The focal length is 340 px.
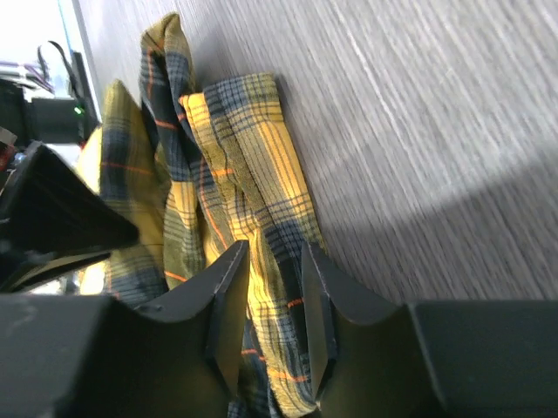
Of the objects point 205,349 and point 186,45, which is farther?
point 186,45

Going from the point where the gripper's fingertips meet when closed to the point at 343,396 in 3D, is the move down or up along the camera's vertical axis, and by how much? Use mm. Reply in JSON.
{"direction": "down", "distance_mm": 19}

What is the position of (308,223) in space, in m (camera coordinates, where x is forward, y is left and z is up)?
(0.143, -0.012, -0.006)

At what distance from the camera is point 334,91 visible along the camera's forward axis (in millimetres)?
131

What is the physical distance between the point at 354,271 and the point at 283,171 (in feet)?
0.164

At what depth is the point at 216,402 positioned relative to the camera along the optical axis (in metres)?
0.081

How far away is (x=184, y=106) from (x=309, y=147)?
0.062 m

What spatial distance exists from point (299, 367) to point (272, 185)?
77 millimetres

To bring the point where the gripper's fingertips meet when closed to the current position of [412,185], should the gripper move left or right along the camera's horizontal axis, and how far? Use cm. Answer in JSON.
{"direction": "right", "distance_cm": 4.6}

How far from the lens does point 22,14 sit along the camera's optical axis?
62.0 centimetres

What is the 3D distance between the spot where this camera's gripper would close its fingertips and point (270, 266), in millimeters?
8

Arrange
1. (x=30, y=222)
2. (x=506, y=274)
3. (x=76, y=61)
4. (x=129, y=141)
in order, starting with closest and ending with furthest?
(x=506, y=274), (x=30, y=222), (x=129, y=141), (x=76, y=61)

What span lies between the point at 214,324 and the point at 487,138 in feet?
0.278

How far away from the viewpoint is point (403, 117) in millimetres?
110

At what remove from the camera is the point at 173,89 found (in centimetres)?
16.3

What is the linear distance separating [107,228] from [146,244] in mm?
29

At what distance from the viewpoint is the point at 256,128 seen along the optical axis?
0.144m

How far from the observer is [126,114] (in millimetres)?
214

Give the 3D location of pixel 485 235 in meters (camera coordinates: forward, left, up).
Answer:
(0.095, -0.058, -0.008)

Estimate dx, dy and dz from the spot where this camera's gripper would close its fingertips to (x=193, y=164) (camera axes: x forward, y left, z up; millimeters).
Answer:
(29, 43, 41)

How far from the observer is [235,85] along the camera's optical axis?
0.145 metres

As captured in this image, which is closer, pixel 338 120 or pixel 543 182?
pixel 543 182

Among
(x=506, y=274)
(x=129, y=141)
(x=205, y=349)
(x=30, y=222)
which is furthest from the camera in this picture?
(x=129, y=141)

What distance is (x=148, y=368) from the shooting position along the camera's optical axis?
46 millimetres

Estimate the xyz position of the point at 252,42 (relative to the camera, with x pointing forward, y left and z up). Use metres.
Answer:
(0.167, 0.014, 0.082)

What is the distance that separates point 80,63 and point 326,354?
1.798 ft
